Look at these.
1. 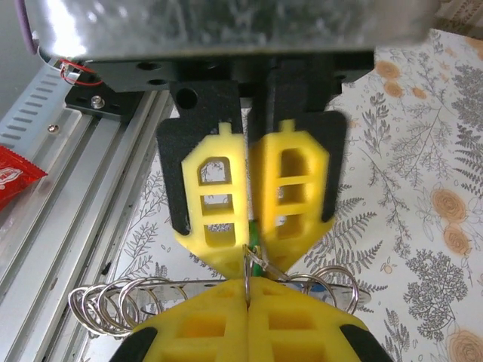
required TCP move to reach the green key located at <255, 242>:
right 0.003 m, up 0.004 m and forward 0.021 m
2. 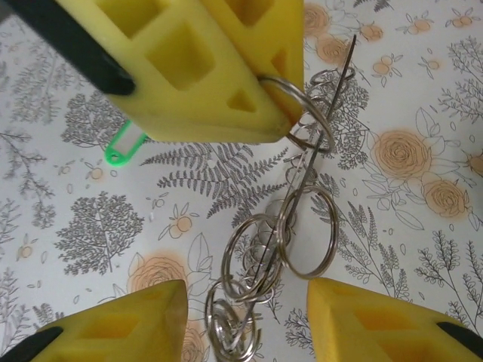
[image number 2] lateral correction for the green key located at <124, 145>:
left 0.093 m
